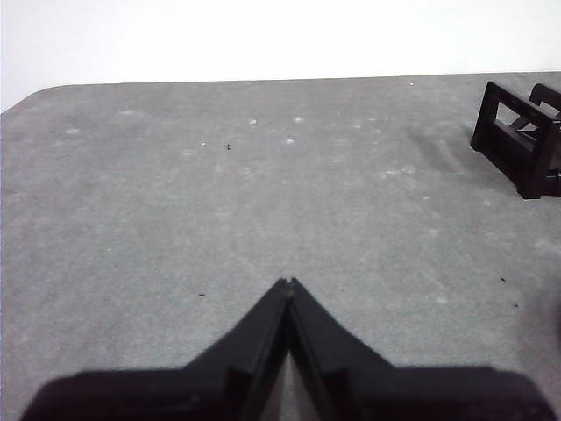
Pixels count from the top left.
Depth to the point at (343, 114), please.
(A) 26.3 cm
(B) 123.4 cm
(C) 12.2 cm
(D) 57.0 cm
(D) 57.0 cm

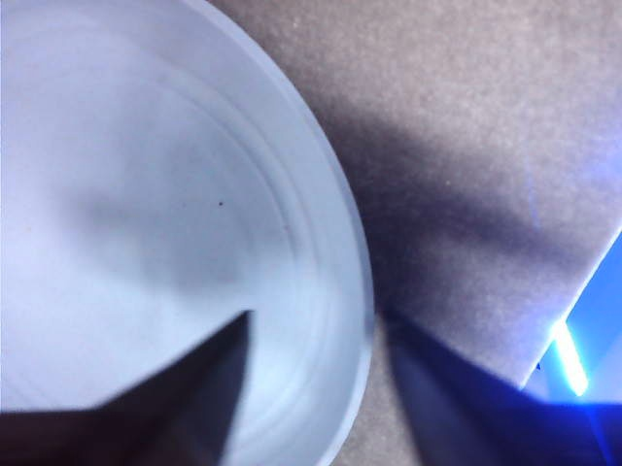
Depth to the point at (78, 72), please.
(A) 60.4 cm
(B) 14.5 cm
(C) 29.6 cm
(B) 14.5 cm

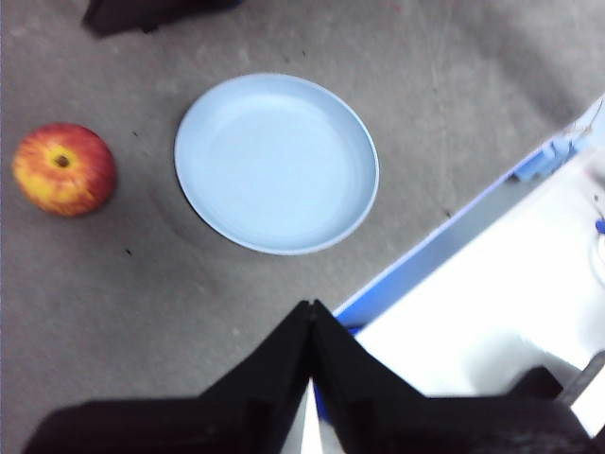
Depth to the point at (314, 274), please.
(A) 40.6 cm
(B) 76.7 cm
(A) 40.6 cm

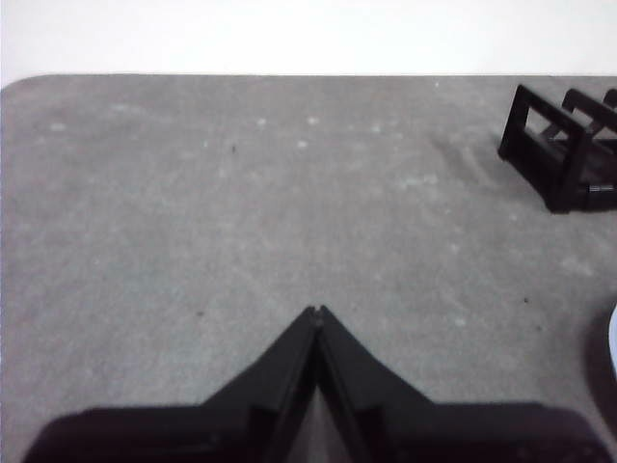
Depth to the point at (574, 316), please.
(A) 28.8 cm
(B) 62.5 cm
(A) 28.8 cm

